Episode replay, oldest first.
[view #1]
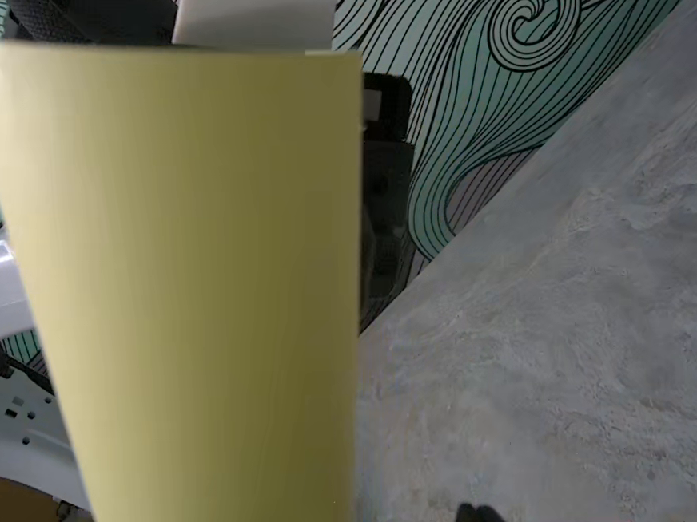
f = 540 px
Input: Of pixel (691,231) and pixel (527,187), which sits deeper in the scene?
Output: pixel (527,187)
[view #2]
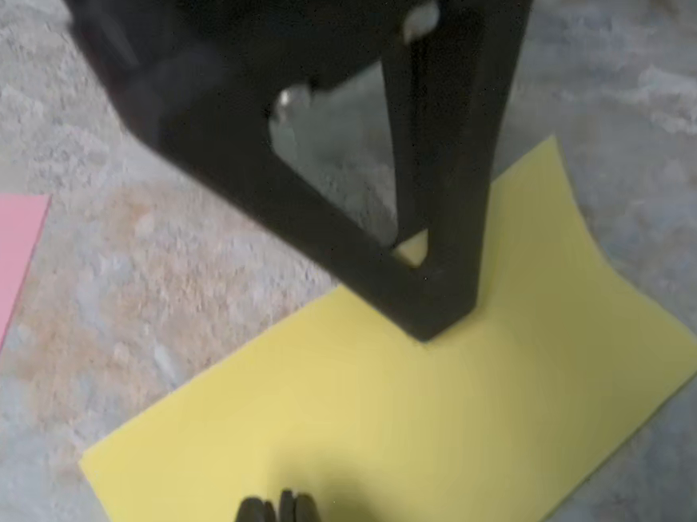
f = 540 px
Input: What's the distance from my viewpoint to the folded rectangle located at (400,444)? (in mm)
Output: 111
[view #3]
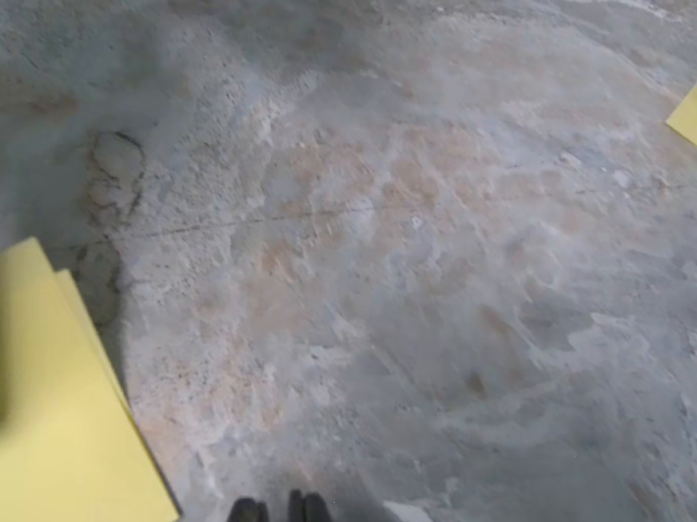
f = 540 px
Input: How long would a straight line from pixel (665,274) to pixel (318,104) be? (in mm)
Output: 106
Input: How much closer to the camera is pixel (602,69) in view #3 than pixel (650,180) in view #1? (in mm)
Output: 300
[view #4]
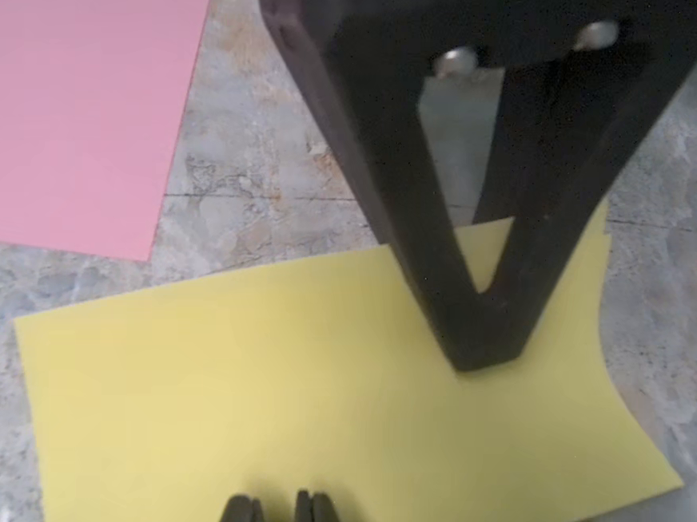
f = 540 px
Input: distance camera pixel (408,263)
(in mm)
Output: 99
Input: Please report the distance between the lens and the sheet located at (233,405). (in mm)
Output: 107
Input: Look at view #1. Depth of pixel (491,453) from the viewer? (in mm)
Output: 474
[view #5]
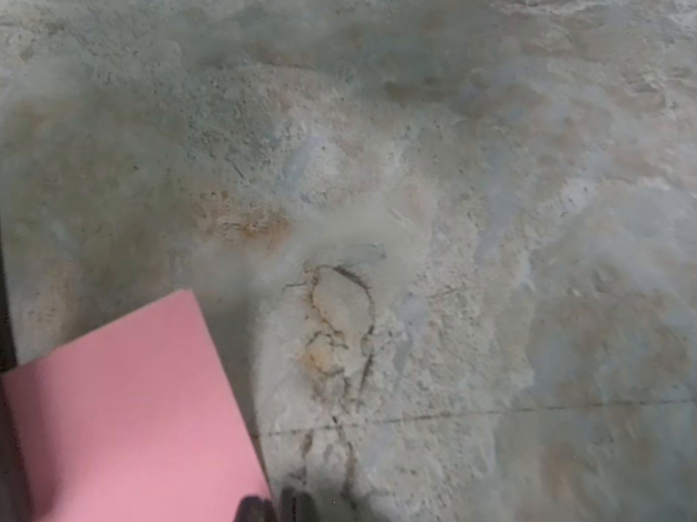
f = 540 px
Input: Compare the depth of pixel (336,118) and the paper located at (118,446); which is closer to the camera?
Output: paper located at (118,446)
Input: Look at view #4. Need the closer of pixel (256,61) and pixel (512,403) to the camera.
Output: pixel (512,403)
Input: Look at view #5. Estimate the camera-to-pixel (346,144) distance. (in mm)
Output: 144
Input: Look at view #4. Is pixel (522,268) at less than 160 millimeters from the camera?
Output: Yes
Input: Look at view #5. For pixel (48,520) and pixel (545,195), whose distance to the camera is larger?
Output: pixel (545,195)
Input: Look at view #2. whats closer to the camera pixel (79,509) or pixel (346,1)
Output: pixel (346,1)
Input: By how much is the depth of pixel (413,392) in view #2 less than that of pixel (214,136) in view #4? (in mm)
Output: 23
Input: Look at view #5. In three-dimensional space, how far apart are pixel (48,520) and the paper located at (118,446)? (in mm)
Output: 17
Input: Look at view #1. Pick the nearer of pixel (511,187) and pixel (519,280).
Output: pixel (519,280)
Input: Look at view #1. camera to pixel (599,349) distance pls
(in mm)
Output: 455
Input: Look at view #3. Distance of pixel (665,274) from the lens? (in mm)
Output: 162
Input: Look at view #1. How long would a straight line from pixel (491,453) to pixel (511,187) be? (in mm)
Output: 298
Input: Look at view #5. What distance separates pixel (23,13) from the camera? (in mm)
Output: 164
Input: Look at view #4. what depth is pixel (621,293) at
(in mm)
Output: 143
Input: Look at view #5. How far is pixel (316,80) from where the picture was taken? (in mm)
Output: 157
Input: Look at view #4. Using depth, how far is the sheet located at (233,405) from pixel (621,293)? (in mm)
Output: 97
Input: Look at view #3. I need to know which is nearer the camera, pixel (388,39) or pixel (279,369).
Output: pixel (279,369)
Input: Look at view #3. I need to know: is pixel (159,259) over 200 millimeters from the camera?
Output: No
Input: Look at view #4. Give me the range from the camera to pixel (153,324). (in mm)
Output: 110
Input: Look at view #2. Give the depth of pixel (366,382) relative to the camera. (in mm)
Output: 114
